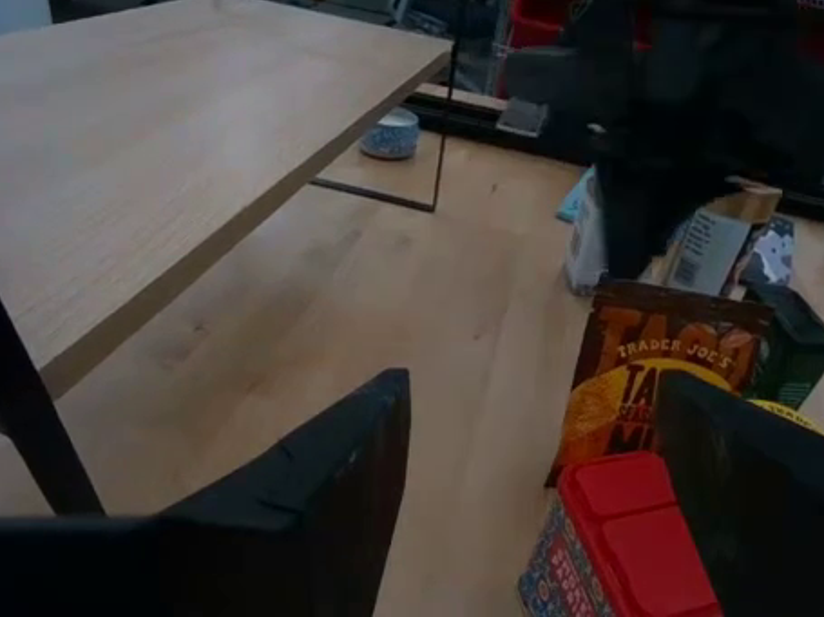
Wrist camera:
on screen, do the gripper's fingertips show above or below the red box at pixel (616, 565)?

above

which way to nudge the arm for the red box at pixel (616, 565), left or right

right

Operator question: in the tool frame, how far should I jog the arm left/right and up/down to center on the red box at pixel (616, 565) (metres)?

0.033 to the right; 0.092 down

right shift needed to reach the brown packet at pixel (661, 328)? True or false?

true

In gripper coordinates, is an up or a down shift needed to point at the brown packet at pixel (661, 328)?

down

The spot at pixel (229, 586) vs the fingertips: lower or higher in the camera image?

lower

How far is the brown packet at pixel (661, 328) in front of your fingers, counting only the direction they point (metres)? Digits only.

0.142

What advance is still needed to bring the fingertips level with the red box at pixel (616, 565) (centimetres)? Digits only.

5.2

